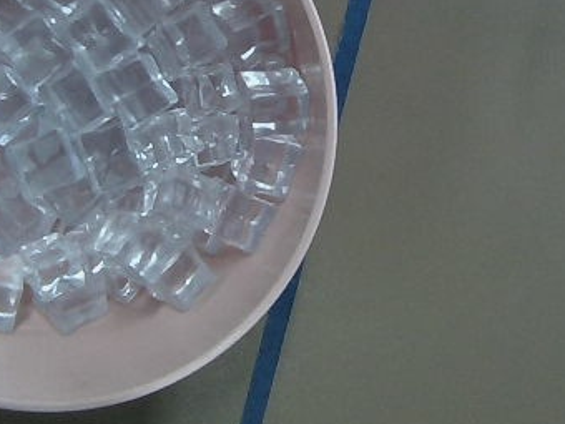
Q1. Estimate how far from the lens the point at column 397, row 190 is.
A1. 355 millimeters

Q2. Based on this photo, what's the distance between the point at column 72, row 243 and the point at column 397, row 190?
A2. 145 millimeters

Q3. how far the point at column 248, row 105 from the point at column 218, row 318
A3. 82 millimeters

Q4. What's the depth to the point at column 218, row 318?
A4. 292 millimeters

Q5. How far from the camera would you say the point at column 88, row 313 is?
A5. 319 millimeters

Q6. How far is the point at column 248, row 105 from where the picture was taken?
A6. 300 millimeters

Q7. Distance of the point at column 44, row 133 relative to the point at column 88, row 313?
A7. 74 millimeters

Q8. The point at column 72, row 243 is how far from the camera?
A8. 311 millimeters

